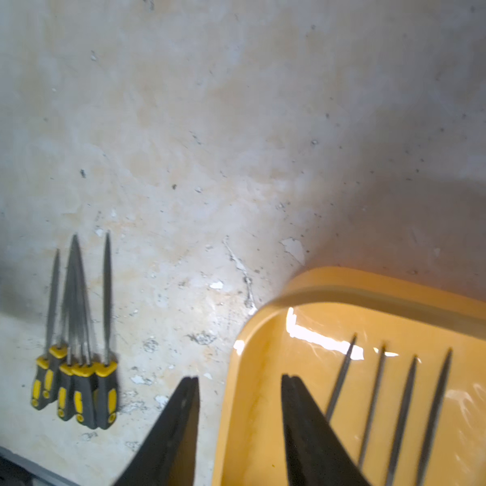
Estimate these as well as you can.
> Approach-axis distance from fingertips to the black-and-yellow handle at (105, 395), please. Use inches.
3.8in
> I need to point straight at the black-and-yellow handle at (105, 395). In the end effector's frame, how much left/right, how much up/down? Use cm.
Left by 11.7cm and down by 14.4cm
